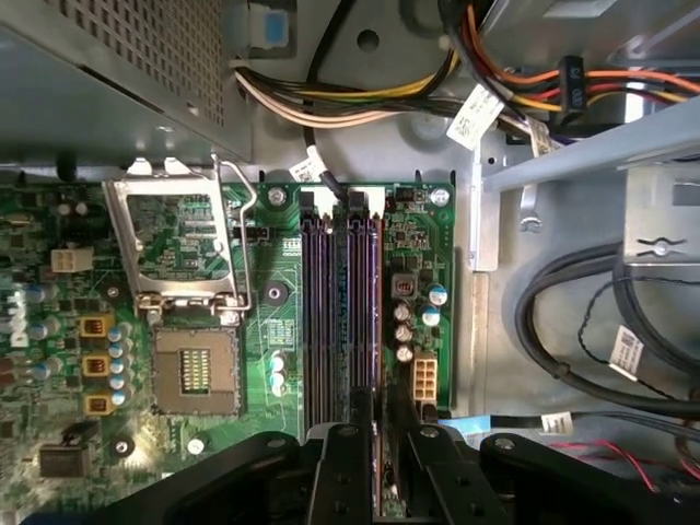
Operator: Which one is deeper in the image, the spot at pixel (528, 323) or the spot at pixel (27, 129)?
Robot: the spot at pixel (528, 323)
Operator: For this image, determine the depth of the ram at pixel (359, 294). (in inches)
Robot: 7.2 inches
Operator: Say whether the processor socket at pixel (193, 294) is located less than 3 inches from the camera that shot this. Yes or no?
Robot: no
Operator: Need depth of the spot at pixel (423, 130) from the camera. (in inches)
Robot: 7.9 inches
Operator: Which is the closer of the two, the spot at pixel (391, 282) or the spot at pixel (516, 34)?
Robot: the spot at pixel (516, 34)
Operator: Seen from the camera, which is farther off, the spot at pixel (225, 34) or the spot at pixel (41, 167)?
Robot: the spot at pixel (41, 167)
